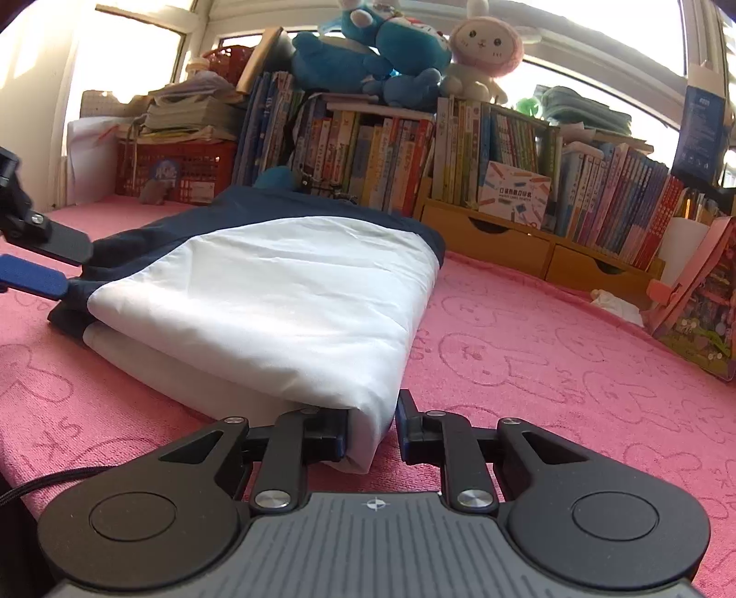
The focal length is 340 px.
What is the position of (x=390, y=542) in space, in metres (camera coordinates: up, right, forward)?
(-0.036, 0.002, 0.046)

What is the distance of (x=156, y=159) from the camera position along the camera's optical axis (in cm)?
58.9

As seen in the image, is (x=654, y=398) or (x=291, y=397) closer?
(x=291, y=397)

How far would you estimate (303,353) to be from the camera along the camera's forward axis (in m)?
0.118

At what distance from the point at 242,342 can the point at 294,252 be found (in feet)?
0.318

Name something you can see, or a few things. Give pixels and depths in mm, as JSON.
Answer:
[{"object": "red basket", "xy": [184, 166], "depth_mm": 589}, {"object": "pink blanket", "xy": [575, 367], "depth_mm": 274}, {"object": "pink bunny toy", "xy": [482, 49], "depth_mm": 507}, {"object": "bookshelf", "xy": [460, 152], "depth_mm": 578}, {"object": "folded garment", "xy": [257, 293], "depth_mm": 157}]

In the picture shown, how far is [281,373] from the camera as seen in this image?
110mm

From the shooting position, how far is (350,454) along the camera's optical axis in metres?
0.113

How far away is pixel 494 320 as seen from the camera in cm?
33.9

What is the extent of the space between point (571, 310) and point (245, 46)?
2.545ft

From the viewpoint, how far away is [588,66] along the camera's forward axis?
20.48 inches

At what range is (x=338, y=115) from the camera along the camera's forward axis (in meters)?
0.562

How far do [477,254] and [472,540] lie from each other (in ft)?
1.838

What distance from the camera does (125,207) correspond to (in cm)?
52.6

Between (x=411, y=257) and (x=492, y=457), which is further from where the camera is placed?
(x=411, y=257)

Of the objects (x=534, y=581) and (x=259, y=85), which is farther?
(x=259, y=85)

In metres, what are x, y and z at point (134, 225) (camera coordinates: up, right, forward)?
(0.140, -0.369, 0.420)

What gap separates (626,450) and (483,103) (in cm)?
61.1
